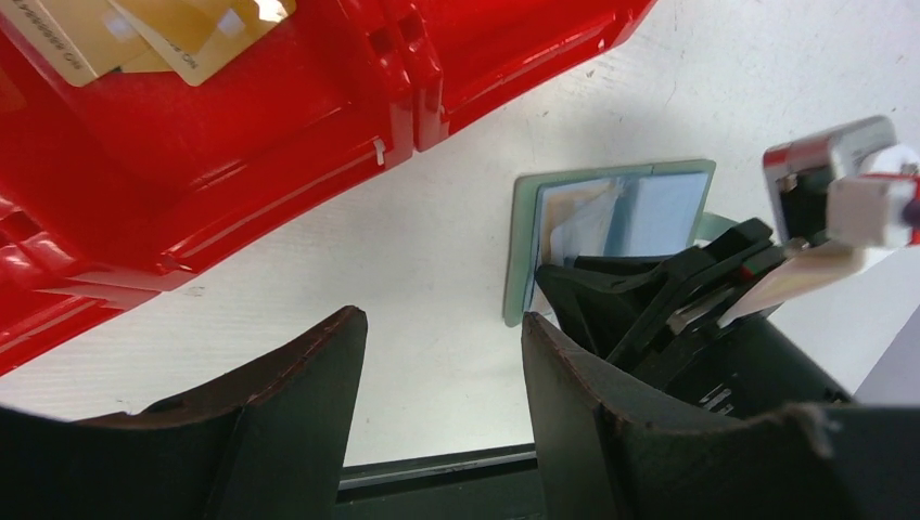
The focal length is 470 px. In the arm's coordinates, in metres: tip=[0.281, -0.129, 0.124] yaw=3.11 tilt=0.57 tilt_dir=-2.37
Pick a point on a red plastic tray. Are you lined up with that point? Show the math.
Red plastic tray: at (157, 168)
Going straight down, the gripper lands at: (358, 201)
Error right in the image ~ -0.084 m
Error up in the image ~ 0.029 m
Image right, in the arm's axes = (cos(yaw), sin(yaw)) = (cos(3.11), sin(3.11)) = (-1.000, 0.032)
Image up, in the arm's axes = (-sin(yaw), cos(yaw)) = (-0.032, -1.000)
Move = error right * image right + error up * image up = -0.084 * (-1.000, 0.032) + 0.029 * (-0.032, -1.000) = (0.083, -0.032) m
Target = tip + move = (0.281, -0.129) + (0.083, -0.032) = (0.364, -0.161) m
Length of the move = sqrt(0.083**2 + (-0.032)**2) = 0.089 m
Lined up (within 0.02 m)? 0.089 >= 0.02, so no
